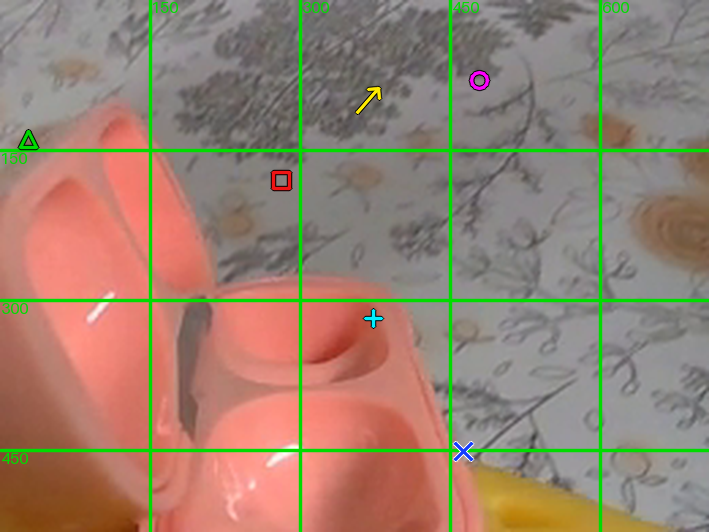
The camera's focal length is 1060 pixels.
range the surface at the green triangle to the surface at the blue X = 17.8 cm
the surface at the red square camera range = 33.8 cm
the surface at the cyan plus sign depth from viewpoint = 9.2 cm
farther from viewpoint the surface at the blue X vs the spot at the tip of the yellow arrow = The spot at the tip of the yellow arrow
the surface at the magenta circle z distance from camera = 39.3 cm
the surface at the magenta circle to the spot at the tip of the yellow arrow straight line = 3.9 cm
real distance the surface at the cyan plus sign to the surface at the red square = 24.9 cm
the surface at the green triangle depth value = 34.4 cm
